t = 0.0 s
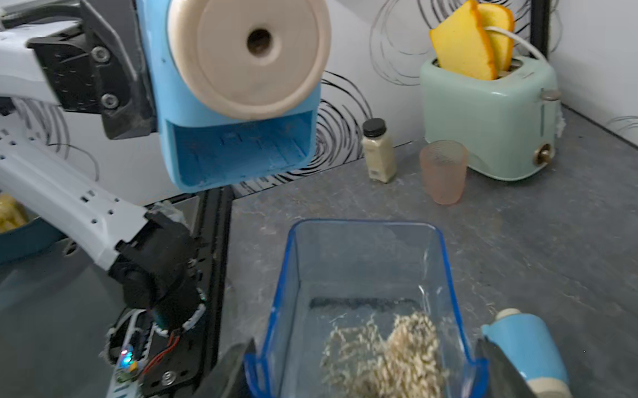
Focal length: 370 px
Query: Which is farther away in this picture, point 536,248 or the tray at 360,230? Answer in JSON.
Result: {"result": "point 536,248"}
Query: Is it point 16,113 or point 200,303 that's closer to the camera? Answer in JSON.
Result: {"result": "point 16,113"}
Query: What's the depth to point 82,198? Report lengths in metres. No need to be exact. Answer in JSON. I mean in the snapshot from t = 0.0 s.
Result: {"result_m": 0.47}
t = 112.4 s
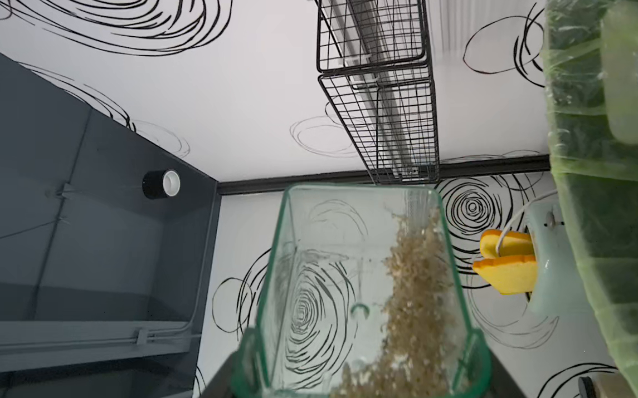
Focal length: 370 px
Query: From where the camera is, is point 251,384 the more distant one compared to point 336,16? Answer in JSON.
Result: {"result": false}
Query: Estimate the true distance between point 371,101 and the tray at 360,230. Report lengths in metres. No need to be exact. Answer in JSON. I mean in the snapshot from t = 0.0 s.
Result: {"result_m": 0.68}
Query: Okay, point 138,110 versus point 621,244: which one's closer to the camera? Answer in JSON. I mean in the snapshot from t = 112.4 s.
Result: {"result": "point 621,244"}
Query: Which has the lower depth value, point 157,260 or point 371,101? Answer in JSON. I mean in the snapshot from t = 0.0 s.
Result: {"result": "point 157,260"}
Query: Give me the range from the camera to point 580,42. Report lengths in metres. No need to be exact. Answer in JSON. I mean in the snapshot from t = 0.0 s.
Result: {"result_m": 0.64}
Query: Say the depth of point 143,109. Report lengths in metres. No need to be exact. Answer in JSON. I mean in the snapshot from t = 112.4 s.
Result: {"result_m": 0.74}
